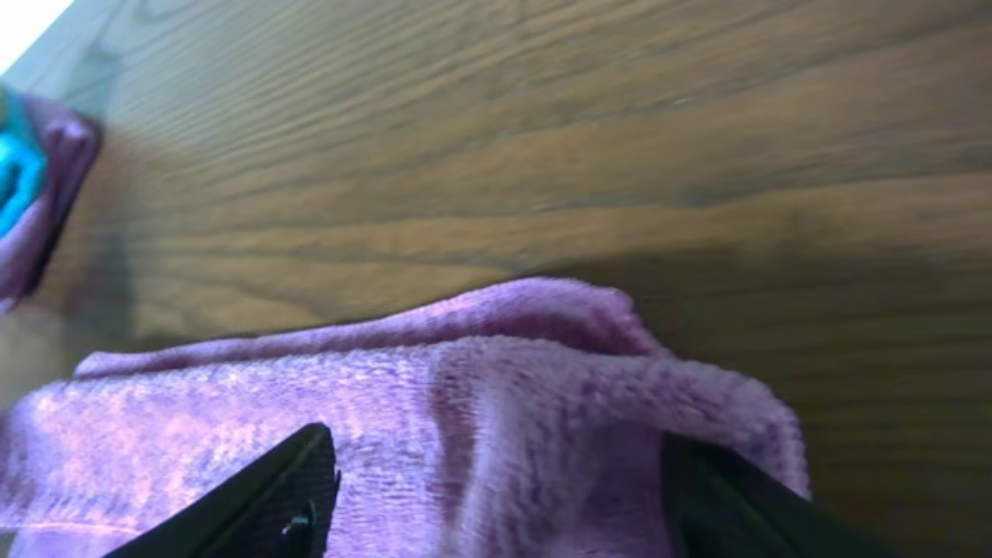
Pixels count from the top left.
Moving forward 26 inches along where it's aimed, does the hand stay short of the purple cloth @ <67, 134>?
No.
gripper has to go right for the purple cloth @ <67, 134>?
No.
